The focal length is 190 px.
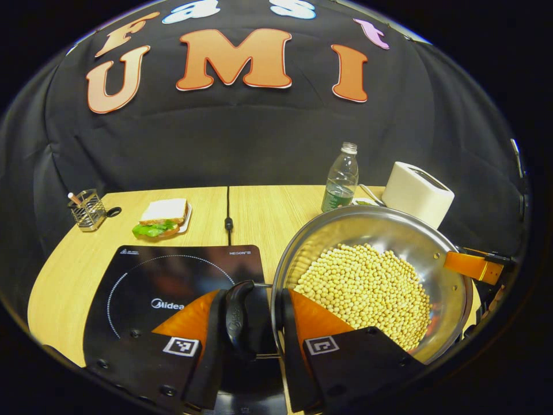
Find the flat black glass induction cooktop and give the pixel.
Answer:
(169, 276)

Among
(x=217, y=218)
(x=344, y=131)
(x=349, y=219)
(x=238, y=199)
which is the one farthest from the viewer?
(x=344, y=131)

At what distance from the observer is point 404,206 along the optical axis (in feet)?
1.53

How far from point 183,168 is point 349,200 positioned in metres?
0.59

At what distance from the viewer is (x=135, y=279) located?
0.20 metres

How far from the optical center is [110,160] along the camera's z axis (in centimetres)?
51.0

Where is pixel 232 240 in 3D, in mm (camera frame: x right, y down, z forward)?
(-96, 83, 392)

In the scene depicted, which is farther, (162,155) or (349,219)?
(162,155)

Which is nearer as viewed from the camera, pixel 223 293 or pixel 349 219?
pixel 223 293

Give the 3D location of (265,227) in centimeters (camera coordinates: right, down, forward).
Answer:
(-2.6, 5.6, 44.2)

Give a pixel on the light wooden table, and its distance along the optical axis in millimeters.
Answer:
[254, 214], 489 millimeters

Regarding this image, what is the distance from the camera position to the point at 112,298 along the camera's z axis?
15.6 centimetres

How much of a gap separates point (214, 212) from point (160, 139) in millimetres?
398

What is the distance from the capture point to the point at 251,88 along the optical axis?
1.649ft

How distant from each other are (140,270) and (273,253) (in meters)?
0.26

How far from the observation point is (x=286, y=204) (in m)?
0.55

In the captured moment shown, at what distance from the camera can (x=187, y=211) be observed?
453 millimetres

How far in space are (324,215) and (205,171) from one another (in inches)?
22.52

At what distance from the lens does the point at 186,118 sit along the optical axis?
0.52 meters

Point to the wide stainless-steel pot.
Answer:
[340, 236]
